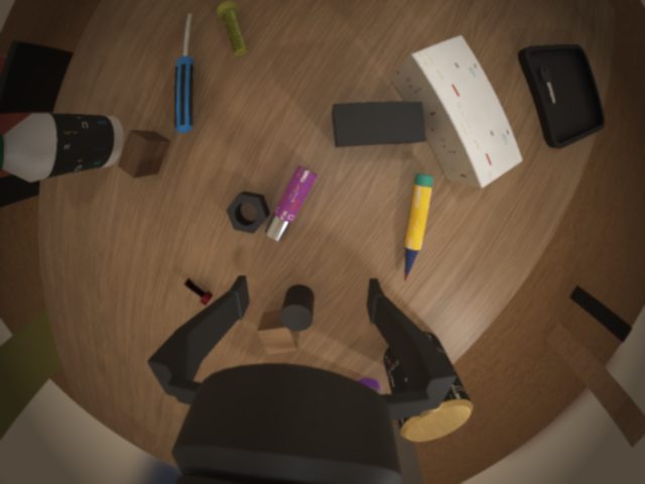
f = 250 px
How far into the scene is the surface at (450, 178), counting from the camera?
around 20.1 cm

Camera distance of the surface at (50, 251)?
around 24.2 cm

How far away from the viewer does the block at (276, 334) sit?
around 22.9 cm

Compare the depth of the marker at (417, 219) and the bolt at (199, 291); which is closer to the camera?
the marker

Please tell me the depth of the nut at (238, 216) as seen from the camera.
around 21.4 cm

